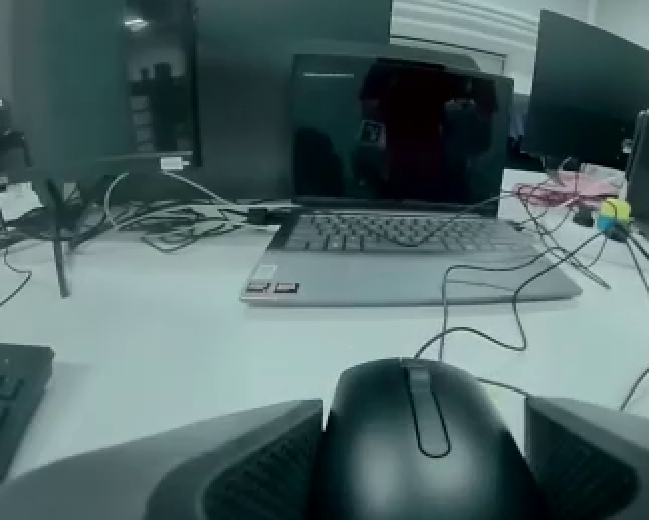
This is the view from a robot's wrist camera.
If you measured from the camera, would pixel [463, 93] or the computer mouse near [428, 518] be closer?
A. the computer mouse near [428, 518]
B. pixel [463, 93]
A

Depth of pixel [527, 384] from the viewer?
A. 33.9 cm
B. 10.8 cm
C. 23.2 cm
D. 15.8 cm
D

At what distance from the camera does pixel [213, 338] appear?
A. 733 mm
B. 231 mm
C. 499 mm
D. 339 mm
B

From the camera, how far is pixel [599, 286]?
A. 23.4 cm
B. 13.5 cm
A

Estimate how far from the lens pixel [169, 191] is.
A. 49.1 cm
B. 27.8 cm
A

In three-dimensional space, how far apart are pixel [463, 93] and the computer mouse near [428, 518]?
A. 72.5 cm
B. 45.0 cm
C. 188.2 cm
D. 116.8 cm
B

